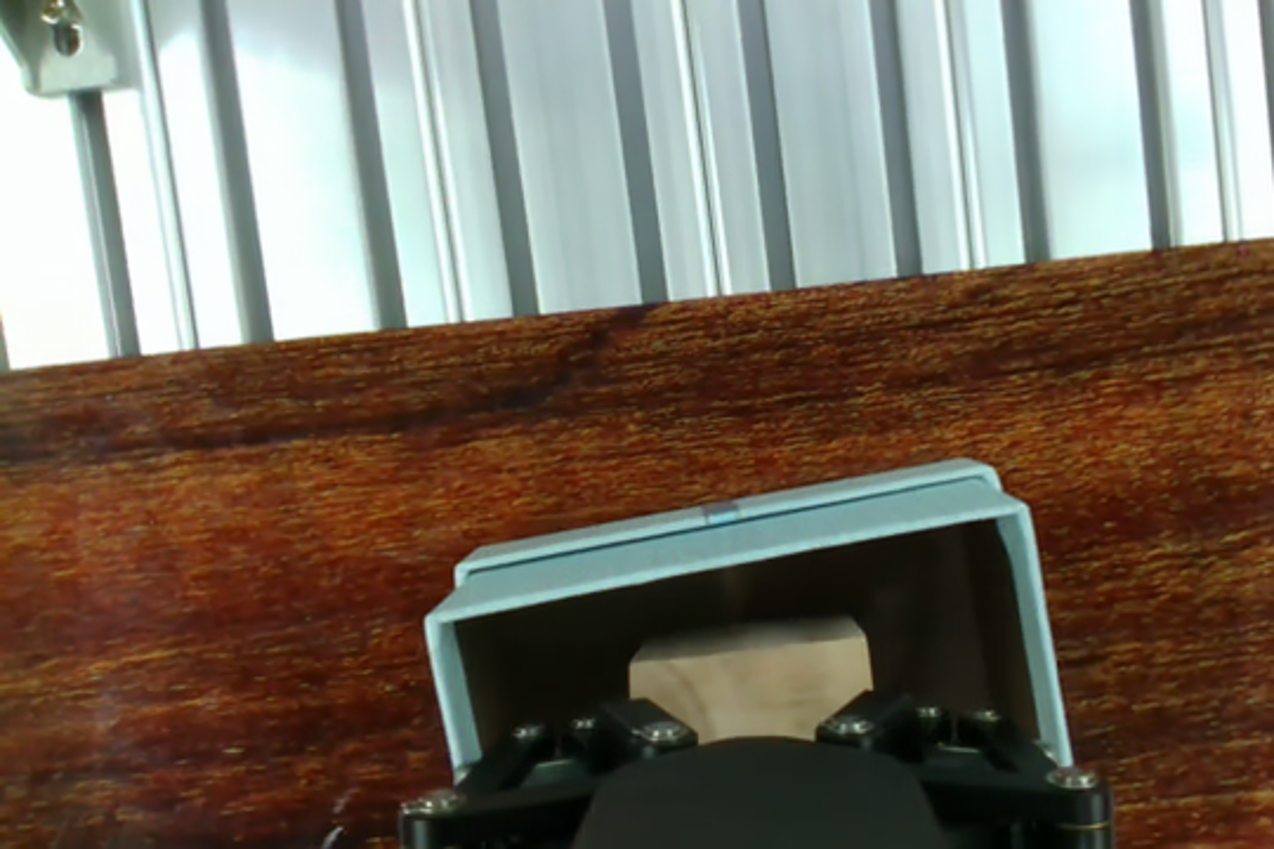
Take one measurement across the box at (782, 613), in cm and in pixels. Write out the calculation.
Real span ≈ 15.0 cm
Edge pixels: (428, 618), (1046, 611)
Span in pixels = √((1046 - 428)² + (618 - 611)²) = 618 px
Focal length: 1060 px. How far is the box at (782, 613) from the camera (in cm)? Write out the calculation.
Depth = focal length · real span / span in pixels = 1060 · 15.0 / 618 = 25.7 cm
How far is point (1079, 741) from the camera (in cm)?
34.3
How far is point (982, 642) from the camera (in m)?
0.327
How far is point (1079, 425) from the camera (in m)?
0.338
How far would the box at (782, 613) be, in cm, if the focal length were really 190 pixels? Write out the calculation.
Depth = focal length · real span / span in pixels = 190 · 15.0 / 618 = 4.6 cm
